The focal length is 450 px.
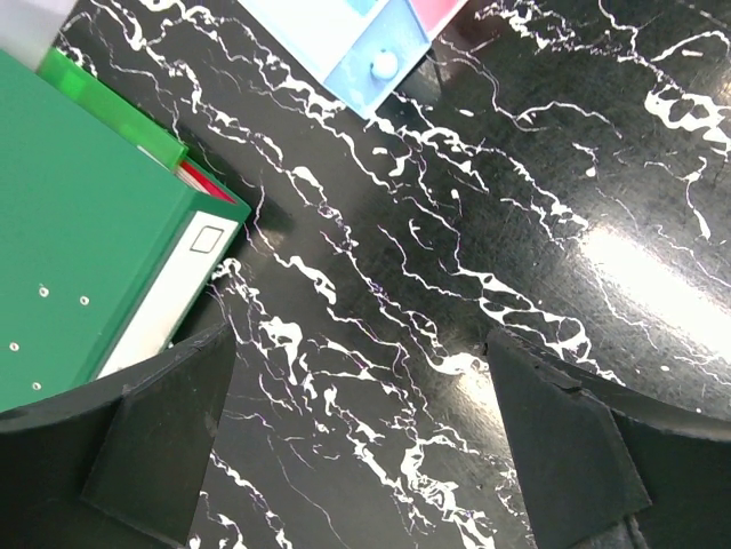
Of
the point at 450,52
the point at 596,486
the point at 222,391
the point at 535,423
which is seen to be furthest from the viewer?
the point at 450,52

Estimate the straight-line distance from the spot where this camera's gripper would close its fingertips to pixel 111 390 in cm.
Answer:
7.9

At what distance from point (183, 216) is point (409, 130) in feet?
0.579

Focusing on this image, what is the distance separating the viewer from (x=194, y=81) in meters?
0.405

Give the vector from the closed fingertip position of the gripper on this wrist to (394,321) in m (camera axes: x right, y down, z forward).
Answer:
(0.022, 0.013, 0.185)

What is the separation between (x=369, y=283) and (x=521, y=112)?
6.40 inches

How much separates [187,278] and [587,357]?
0.301 m

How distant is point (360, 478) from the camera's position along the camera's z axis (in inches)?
13.35

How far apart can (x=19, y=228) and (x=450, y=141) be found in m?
0.326

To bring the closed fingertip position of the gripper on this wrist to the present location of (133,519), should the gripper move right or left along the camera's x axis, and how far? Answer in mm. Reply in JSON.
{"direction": "left", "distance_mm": 43}

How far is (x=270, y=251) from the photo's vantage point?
37.2 centimetres

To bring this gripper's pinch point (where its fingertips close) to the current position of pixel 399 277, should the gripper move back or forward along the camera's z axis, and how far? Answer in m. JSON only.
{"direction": "forward", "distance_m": 0.185}

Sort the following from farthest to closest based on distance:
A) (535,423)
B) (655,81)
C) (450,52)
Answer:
(450,52) → (655,81) → (535,423)

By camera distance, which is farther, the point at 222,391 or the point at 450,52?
the point at 450,52

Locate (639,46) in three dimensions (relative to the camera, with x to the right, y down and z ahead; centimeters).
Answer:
(17.7, -15.1, 28.6)

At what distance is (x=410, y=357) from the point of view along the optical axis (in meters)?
0.329

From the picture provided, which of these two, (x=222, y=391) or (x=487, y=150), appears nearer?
(x=222, y=391)

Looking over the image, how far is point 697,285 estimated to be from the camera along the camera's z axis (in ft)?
0.889

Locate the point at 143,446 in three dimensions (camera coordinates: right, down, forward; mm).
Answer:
(-45, 34, 89)

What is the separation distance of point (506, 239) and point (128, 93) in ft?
1.261

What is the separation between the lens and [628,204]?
0.285 meters

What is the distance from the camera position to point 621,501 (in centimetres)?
7.4

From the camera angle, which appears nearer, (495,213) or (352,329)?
(495,213)

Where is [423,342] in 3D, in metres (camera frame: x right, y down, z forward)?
(0.041, 0.047, 0.326)

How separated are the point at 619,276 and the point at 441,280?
0.116m

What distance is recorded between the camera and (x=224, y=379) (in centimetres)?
14.0

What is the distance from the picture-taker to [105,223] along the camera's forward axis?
0.316m
